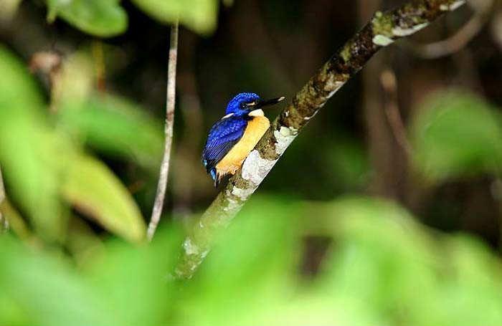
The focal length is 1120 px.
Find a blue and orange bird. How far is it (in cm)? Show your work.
Position in the image: (235, 135)
Edges: (211, 176), (259, 97)
Span in the image = √((259 − 211)² + (176 − 97)²) = 92 px
True span ≈ 13.5 cm
Depth = focal length × true span / span in the image = 1120 × 13.5 / 92 = 164.3 cm
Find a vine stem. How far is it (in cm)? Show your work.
Position in the image: (168, 133)
Edges: (150, 238), (176, 19)
Span in the image = √((176 − 150)² + (238 − 19)²) = 221 px
True span ≈ 26.0 cm
Depth = focal length × true span / span in the image = 1120 × 26.0 / 221 = 131.8 cm
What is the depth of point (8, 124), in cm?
85.3
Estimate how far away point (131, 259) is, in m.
0.821
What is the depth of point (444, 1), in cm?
100.2
